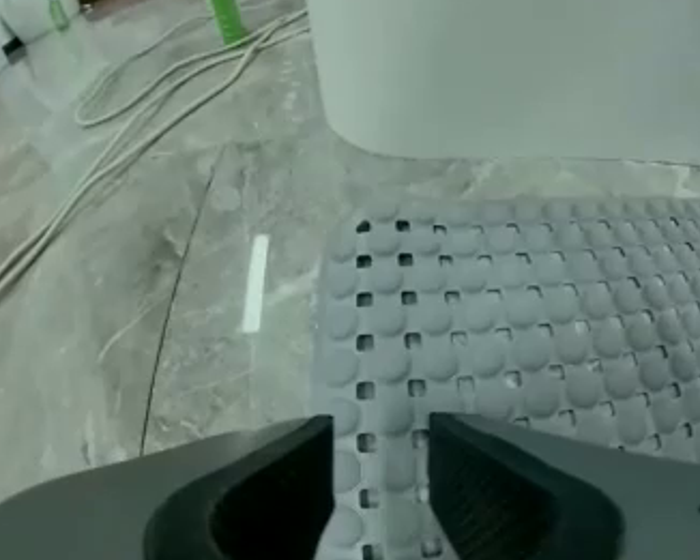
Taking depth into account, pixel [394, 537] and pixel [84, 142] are 545 mm apart.
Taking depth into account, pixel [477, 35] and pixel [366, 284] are 192 mm apart.
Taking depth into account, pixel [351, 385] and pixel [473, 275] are 103 mm apart.
